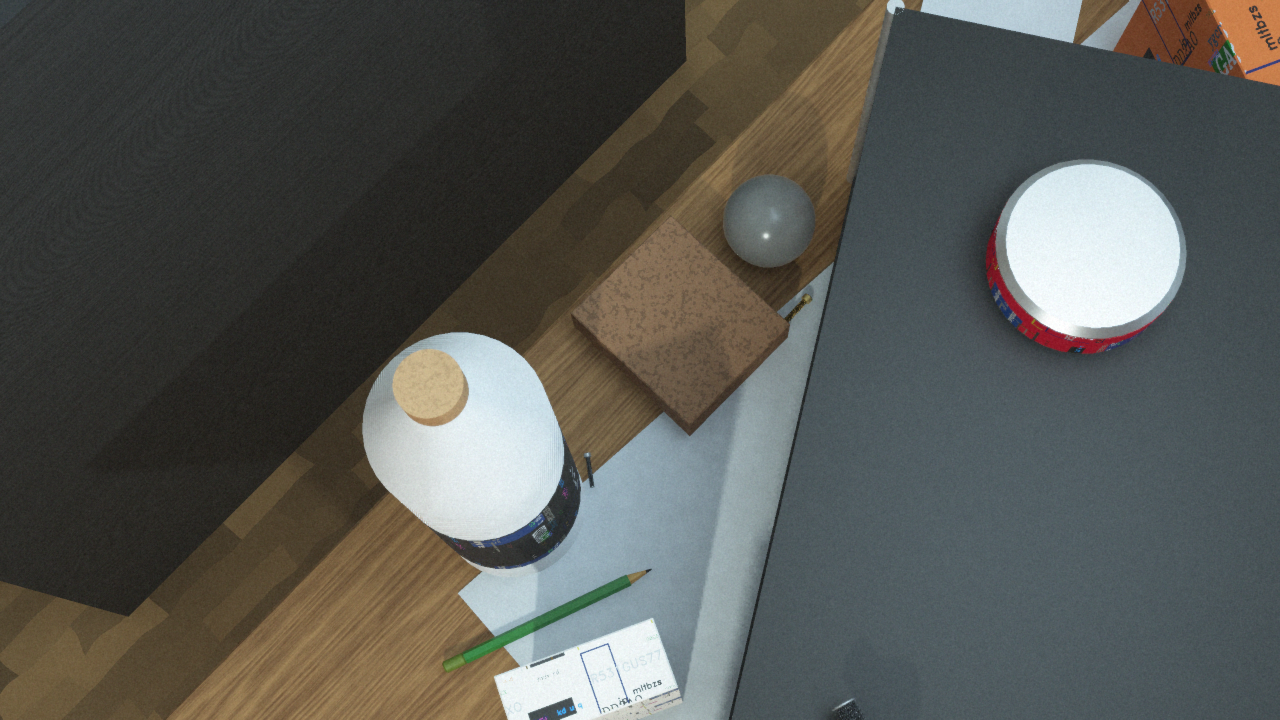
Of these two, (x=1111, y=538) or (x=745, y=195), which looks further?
(x=745, y=195)

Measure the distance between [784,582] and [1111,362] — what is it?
18.3 cm

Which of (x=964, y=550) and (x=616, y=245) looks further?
(x=616, y=245)

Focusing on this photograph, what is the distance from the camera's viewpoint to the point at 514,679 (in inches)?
30.98

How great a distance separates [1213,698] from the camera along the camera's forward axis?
27.88 inches

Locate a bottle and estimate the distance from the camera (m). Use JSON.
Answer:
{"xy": [476, 452], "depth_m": 0.716}

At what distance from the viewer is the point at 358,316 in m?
1.593

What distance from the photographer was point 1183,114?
0.776 m

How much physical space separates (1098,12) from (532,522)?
0.517 meters

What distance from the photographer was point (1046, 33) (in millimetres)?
1040

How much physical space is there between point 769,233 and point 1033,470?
280 mm

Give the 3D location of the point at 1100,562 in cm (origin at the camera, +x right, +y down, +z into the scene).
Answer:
(20.6, 9.1, 72.5)

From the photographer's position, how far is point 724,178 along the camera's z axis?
102.9 cm

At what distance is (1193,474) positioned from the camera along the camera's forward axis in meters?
0.733

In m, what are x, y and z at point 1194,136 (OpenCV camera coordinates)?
(0.265, -0.107, 0.773)

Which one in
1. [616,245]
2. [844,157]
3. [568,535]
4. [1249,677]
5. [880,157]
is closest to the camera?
[1249,677]

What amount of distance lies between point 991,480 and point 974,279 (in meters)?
0.096

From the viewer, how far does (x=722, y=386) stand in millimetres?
961
